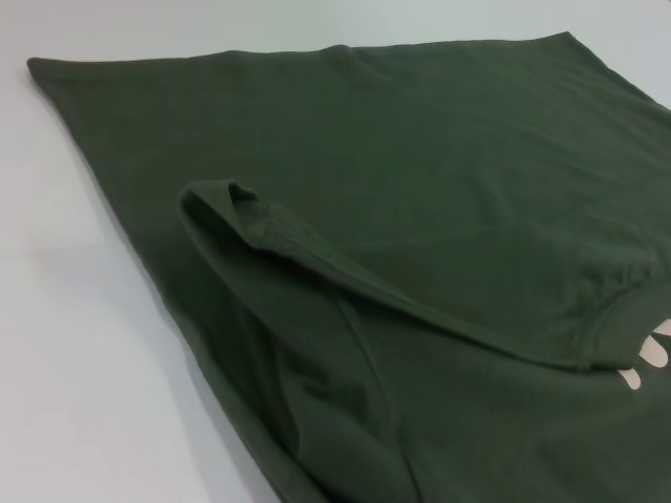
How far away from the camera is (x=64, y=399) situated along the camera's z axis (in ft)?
0.784

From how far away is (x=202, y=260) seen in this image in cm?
30.5

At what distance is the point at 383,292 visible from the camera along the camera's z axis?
30.7 centimetres

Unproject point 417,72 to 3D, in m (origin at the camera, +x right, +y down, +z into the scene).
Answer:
(0.072, -0.148, 0.518)

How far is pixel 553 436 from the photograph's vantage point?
267 mm

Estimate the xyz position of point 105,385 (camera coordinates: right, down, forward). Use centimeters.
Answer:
(-8.5, 5.0, 24.6)

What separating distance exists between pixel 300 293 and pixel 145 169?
0.120m

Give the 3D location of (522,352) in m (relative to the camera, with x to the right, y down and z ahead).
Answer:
(0.091, 0.046, 0.302)

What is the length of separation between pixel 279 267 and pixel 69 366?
105mm

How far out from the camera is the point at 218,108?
1.361ft

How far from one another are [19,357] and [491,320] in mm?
210

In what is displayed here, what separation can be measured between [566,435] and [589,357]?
0.056 m

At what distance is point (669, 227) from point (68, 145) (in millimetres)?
370

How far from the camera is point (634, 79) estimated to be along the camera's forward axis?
1.994ft

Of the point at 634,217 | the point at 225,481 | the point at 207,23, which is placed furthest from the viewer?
the point at 207,23

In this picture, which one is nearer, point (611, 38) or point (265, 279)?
point (265, 279)

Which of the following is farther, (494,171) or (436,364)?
(494,171)

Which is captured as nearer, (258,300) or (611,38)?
(258,300)

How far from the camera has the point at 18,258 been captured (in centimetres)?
28.5

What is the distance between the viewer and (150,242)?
1.008 feet

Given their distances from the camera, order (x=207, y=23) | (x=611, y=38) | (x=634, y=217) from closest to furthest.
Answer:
(x=634, y=217) < (x=207, y=23) < (x=611, y=38)

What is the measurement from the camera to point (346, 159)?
0.402 metres

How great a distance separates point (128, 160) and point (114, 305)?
0.108 meters
